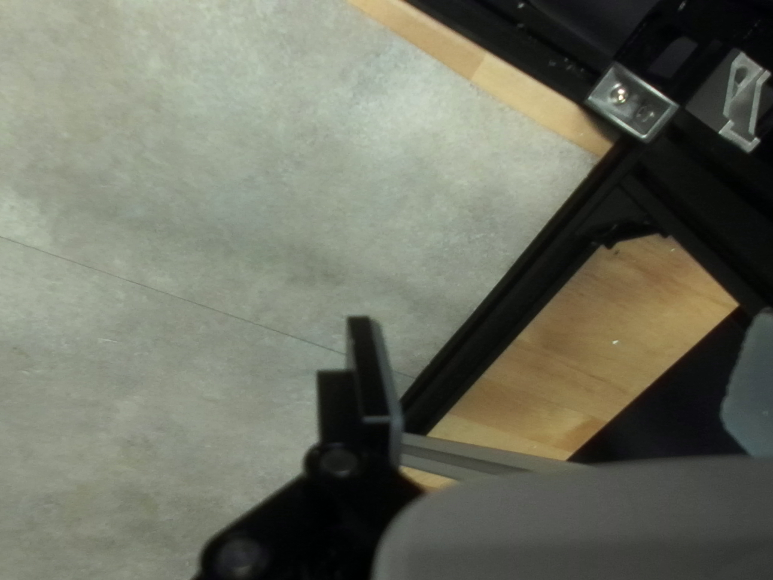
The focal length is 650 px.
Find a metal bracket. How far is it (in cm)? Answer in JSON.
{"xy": [626, 99], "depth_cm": 29.2}
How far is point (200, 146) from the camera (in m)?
0.29
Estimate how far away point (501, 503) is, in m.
0.08
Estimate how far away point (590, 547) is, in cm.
7.3
